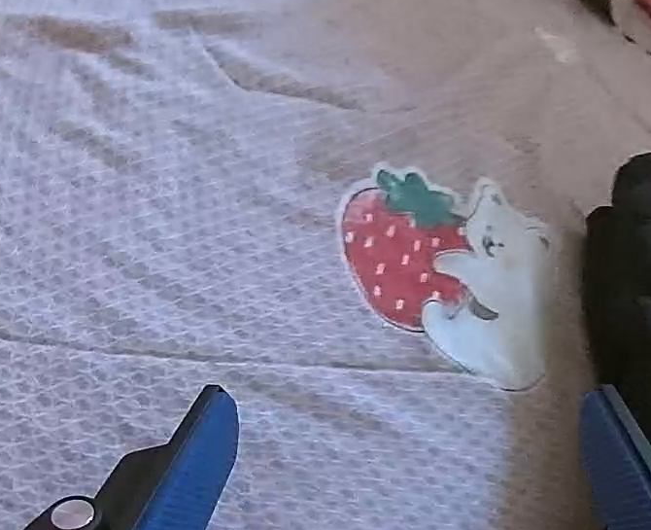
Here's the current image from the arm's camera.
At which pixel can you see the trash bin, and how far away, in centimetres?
no trash bin visible
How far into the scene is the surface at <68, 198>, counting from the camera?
16.6 cm
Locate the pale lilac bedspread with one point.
<95, 214>
